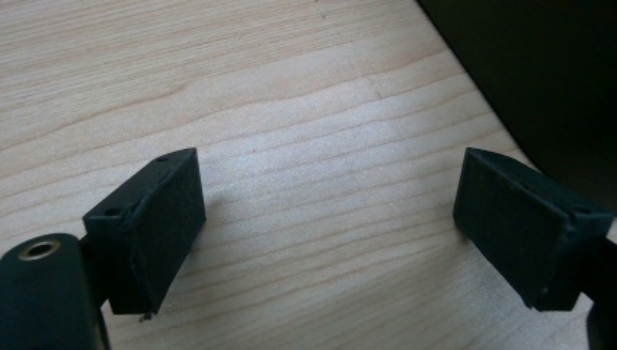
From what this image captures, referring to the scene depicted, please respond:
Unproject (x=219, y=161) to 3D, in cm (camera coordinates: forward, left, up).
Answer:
(10.8, 3.1, 0.5)

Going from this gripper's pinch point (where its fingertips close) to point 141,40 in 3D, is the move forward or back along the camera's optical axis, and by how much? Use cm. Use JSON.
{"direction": "forward", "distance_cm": 2.2}

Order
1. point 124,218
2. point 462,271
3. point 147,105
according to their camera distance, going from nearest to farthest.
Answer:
point 124,218 < point 462,271 < point 147,105

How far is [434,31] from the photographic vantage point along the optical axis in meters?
0.13

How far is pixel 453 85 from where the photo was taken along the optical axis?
122 millimetres

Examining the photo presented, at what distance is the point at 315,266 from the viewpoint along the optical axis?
0.310ft

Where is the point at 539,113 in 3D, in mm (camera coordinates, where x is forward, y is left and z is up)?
(99, -73, 20)

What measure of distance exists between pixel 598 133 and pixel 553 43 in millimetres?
28

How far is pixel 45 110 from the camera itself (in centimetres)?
11.6

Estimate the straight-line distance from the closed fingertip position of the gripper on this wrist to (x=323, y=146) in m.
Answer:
0.006

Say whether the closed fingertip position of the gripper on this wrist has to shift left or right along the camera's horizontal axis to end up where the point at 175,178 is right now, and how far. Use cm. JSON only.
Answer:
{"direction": "left", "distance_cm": 3.7}

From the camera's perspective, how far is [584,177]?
0.09 m

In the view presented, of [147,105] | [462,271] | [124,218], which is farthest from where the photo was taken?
[147,105]

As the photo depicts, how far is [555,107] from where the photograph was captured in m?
0.09

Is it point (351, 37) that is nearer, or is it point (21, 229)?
point (21, 229)

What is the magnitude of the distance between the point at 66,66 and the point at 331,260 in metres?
0.13

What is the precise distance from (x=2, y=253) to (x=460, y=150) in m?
0.15

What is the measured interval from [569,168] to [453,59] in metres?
0.06

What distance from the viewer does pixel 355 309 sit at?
0.295 feet

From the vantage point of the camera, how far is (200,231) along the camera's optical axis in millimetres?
98

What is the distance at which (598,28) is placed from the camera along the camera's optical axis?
0.252 ft

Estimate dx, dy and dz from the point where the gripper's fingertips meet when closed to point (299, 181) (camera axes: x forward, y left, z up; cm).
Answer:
(-0.2, 0.8, -0.7)

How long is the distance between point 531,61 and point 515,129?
2.3cm

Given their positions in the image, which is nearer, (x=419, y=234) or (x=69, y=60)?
(x=419, y=234)

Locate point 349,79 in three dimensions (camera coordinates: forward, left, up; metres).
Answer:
(0.123, -0.016, 0.037)

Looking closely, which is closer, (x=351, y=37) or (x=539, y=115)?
(x=539, y=115)

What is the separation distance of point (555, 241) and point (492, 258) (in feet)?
0.06
